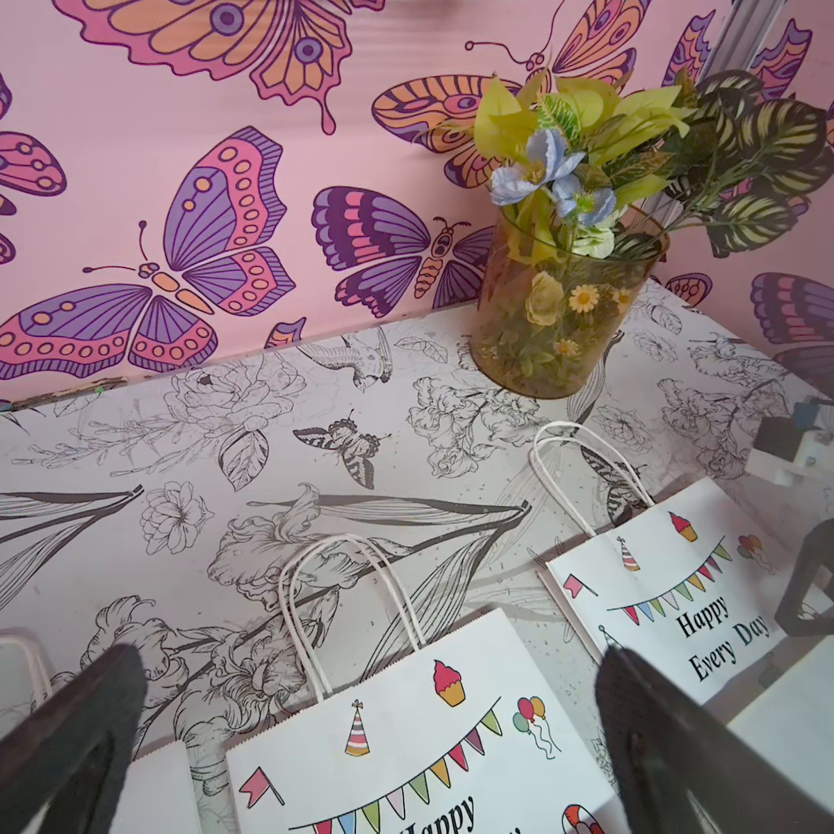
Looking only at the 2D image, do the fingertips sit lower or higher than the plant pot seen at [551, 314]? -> In the 2D image, the fingertips appear lower than the plant pot seen at [551, 314].
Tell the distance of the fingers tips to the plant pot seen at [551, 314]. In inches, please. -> Close to 16.6 inches.
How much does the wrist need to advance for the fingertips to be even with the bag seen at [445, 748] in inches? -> Approx. 4.2 inches.
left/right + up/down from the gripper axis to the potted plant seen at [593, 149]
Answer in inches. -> The gripper should go 7.0 inches to the right and 3.6 inches up.
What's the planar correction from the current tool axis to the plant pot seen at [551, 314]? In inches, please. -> In the tool frame, pointing the fingers straight at the plant pot seen at [551, 314] calls for a shift of 6.8 inches to the right and 1.6 inches down.
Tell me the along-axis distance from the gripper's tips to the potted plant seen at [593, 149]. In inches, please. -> Around 14.3 inches forward.
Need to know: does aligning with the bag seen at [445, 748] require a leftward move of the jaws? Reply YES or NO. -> NO
